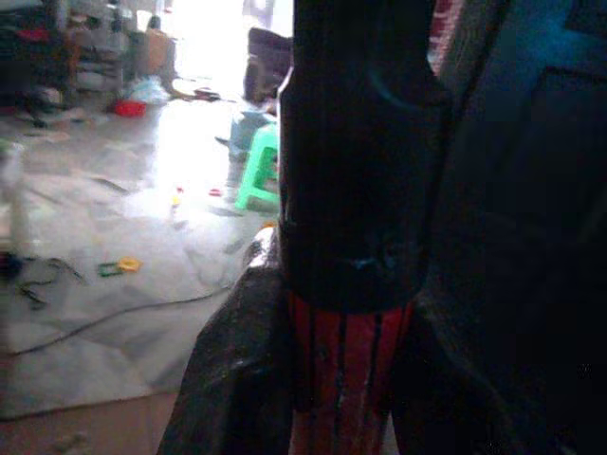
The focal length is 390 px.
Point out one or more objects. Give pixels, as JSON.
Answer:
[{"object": "black cap", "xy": [357, 153]}]

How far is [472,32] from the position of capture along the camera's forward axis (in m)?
0.817

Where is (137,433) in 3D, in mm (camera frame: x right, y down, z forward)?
(-386, 470, 875)

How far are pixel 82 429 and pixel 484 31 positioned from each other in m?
1.227

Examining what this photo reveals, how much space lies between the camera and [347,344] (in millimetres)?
62

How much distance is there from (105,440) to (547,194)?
1.137 metres

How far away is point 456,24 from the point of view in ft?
2.693

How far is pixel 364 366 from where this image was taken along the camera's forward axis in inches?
2.53

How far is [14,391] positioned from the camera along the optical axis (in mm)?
892

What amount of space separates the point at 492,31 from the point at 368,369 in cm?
94.4

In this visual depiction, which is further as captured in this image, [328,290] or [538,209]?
[538,209]

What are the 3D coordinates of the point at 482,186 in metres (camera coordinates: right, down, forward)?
(0.417, -0.098, 0.924)

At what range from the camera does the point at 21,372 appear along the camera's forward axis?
3.051 feet

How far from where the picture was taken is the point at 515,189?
0.905 m

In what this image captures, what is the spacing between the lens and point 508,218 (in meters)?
0.931

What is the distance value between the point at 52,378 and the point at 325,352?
112.5 centimetres

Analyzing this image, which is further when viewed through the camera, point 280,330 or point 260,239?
point 260,239

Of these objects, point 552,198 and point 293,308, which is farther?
point 552,198
